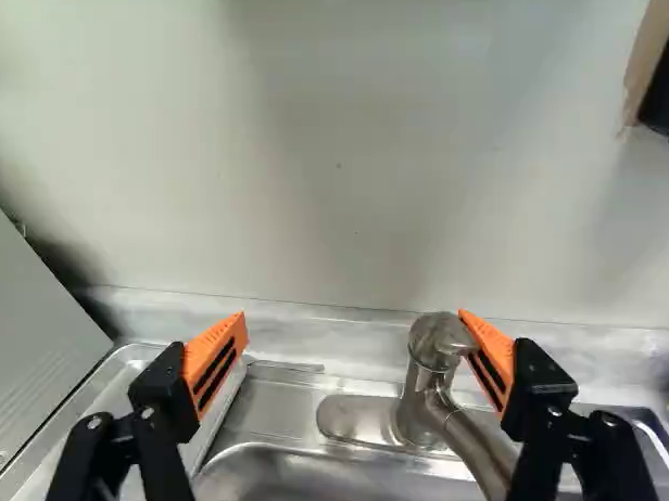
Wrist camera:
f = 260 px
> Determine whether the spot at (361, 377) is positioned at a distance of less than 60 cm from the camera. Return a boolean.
True
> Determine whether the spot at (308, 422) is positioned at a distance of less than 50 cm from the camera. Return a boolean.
True
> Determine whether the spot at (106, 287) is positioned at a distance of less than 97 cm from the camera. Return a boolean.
True
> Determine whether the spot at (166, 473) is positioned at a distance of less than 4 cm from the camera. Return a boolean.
False
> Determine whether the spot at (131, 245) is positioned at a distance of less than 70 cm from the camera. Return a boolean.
True
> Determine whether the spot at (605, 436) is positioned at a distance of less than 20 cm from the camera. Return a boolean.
True
